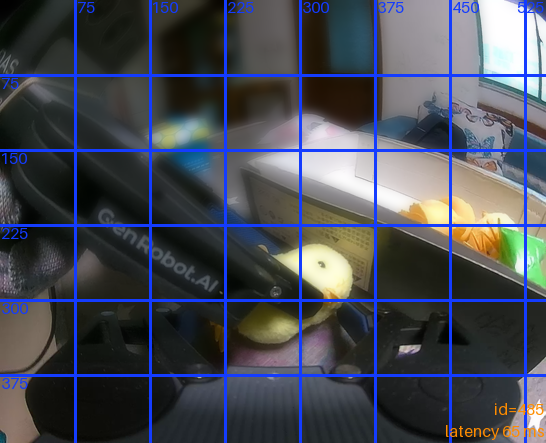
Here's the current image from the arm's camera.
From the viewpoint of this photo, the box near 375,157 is 31.1 centimeters away.
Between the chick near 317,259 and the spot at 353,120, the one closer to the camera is the chick near 317,259.
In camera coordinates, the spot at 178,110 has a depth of 368.2 centimeters.
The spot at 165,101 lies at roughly 374.1 centimeters from the camera.
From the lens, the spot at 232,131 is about 64.9 centimeters away.
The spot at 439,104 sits 121.8 centimeters from the camera.
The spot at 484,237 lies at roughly 15.5 centimeters from the camera.
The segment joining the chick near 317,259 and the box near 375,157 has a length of 24.8 centimeters.
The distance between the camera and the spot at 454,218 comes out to 15.9 centimeters.
